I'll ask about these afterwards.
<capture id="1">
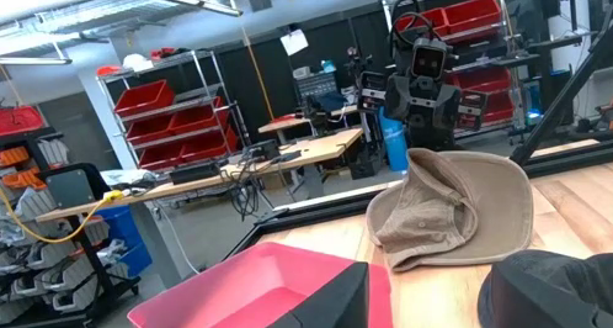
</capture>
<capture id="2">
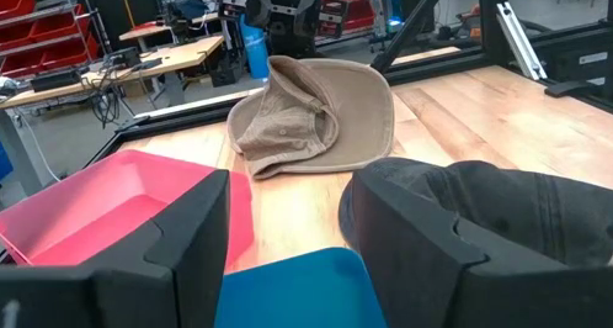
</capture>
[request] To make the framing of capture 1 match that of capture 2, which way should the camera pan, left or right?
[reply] right
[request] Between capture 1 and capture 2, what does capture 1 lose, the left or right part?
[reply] right
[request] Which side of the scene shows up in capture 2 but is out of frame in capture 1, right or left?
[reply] right
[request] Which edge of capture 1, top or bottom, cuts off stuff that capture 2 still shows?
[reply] bottom
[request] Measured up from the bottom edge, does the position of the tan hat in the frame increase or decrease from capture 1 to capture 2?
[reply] increase
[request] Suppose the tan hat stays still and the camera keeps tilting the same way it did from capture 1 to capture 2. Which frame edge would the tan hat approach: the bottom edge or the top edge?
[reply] the top edge
